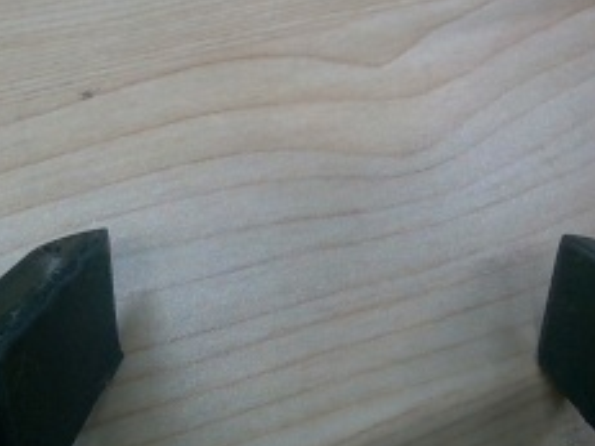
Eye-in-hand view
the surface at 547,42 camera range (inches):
5.4
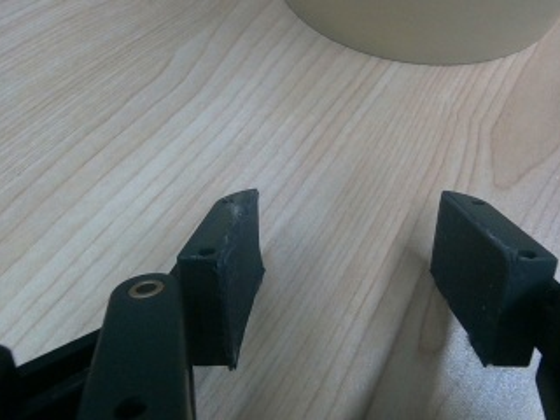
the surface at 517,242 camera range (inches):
2.6
